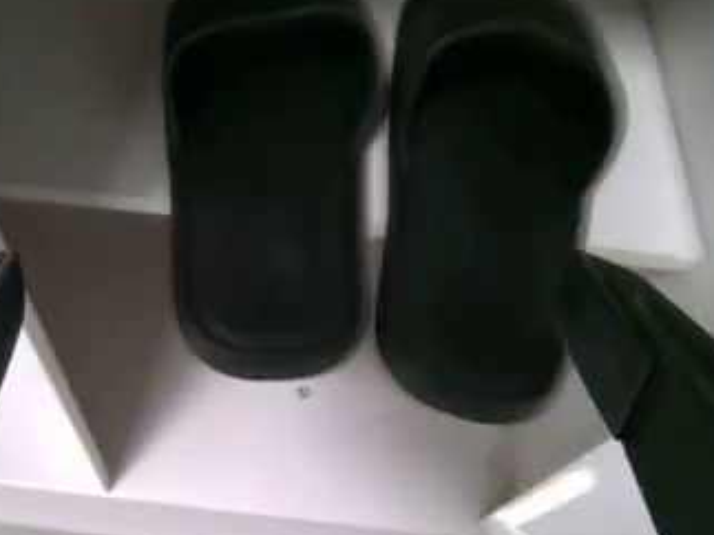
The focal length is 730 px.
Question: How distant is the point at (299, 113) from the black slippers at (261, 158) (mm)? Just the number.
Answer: 25

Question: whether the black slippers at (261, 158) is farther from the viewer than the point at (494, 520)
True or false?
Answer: False.

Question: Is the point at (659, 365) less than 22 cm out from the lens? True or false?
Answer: True.

